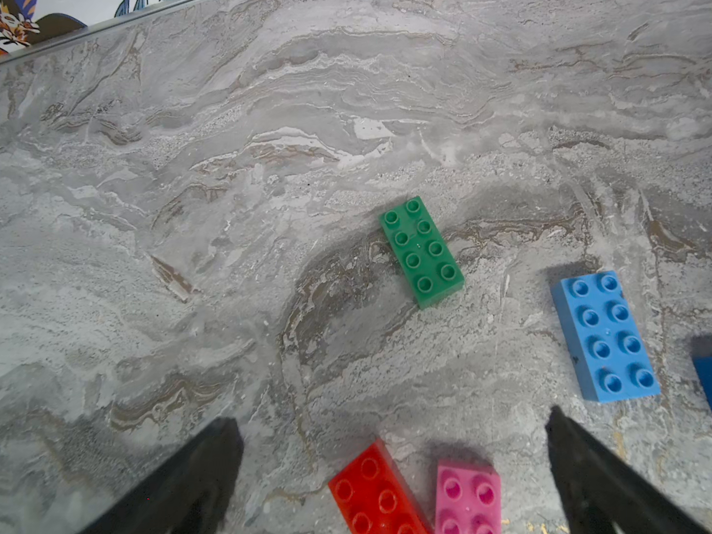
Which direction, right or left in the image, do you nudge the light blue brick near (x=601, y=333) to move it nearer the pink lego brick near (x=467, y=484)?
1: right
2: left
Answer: 2
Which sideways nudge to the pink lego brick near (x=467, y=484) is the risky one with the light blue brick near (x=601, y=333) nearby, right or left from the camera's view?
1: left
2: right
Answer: 2
